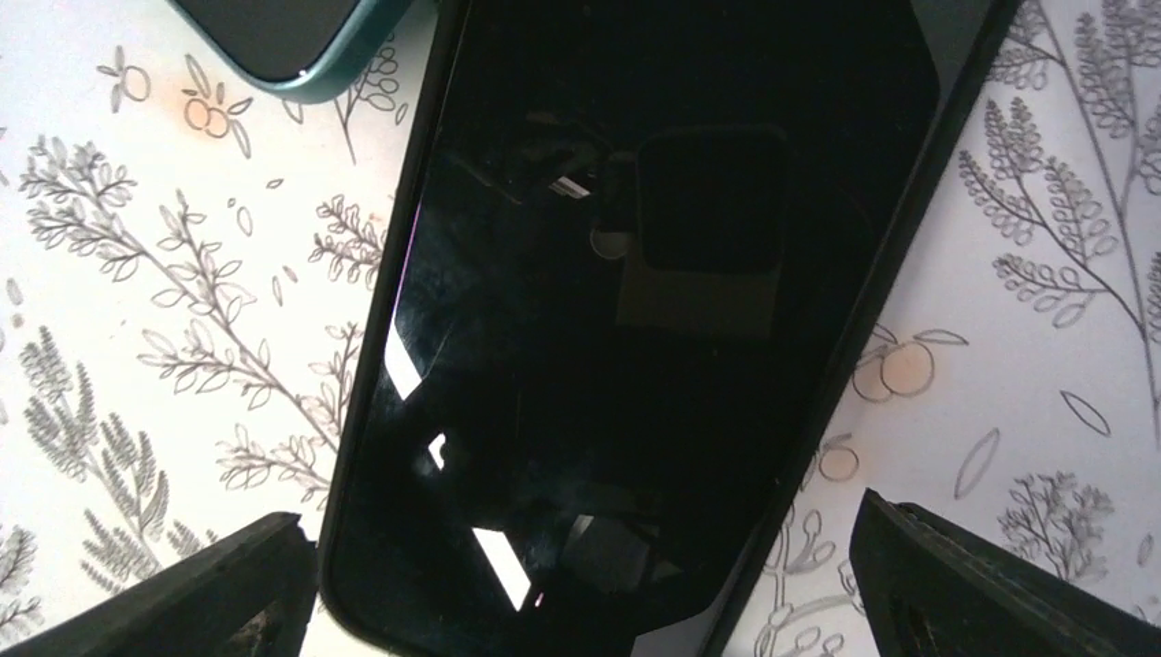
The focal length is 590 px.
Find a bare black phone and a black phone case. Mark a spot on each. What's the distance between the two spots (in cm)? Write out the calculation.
Bare black phone: at (675, 163), depth ≈ 9.4 cm
Black phone case: at (961, 88), depth ≈ 8.8 cm
Offset across the image ≈ 4.4 cm
Depth offset = 9.4 − 8.8 = 0.6 cm
Total distance = √(offset across the image² + depth offset²) = √(4.4² + 0.6²) = 4.4 cm
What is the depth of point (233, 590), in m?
0.076
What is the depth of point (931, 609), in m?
0.080
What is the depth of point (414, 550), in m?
0.117
